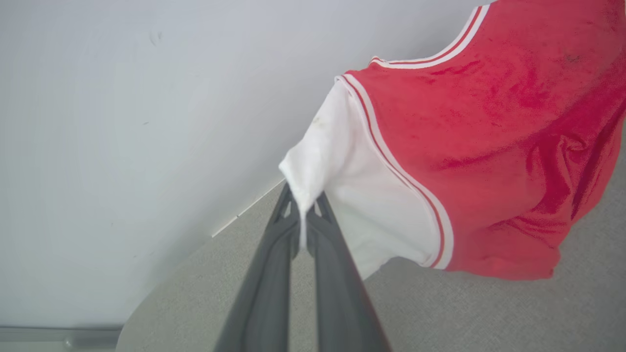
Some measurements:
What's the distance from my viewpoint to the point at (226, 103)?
443mm.
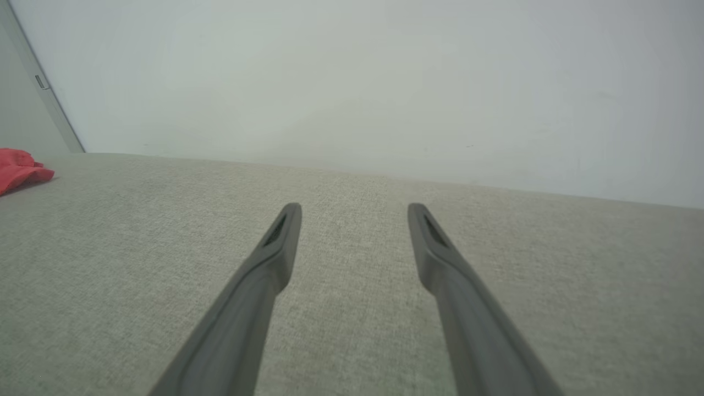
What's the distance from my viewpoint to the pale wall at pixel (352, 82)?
449mm.
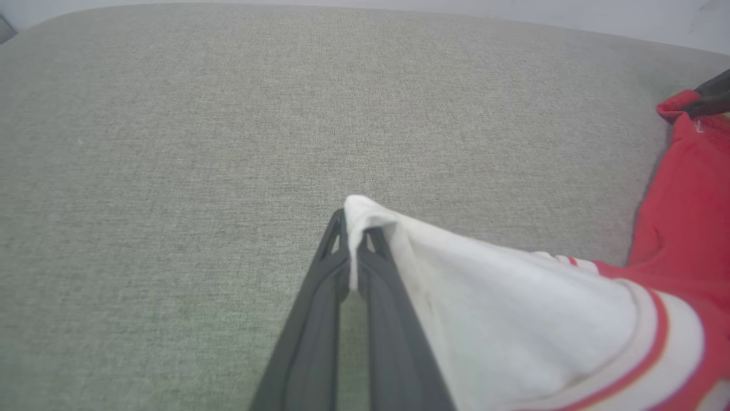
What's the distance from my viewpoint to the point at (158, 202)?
145mm.
